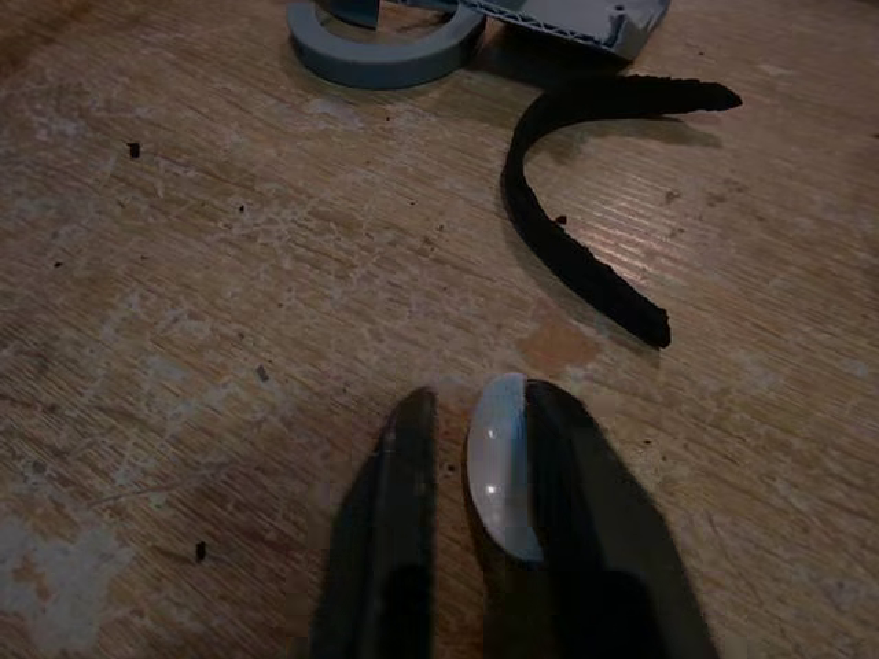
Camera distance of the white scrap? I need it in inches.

3.9 in

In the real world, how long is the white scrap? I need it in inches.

1.3 in

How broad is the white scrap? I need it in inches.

0.4 in

